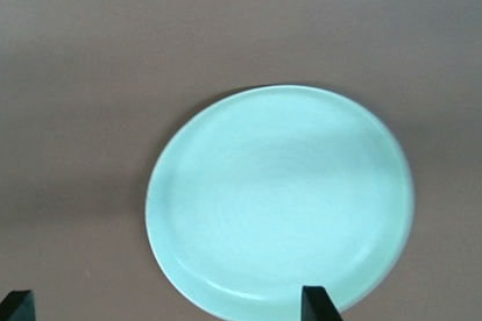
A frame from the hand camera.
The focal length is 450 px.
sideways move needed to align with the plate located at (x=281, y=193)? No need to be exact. 7 cm to the right.
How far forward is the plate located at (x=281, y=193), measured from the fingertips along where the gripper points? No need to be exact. Approximately 16 cm.
